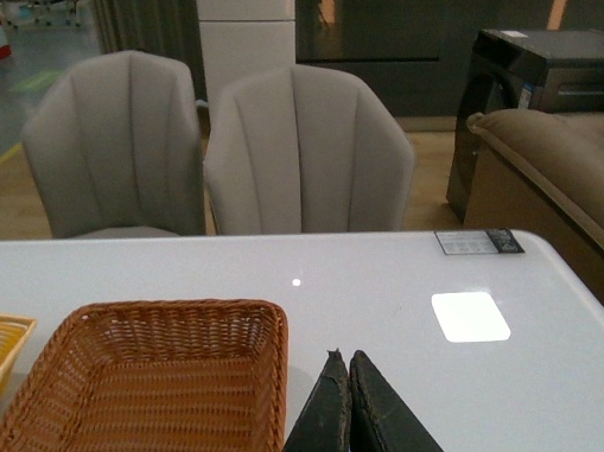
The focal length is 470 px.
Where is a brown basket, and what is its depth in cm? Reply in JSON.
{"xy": [141, 426], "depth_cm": 46.4}
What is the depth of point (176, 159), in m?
1.087
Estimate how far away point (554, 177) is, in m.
1.185
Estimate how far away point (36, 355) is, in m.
0.554
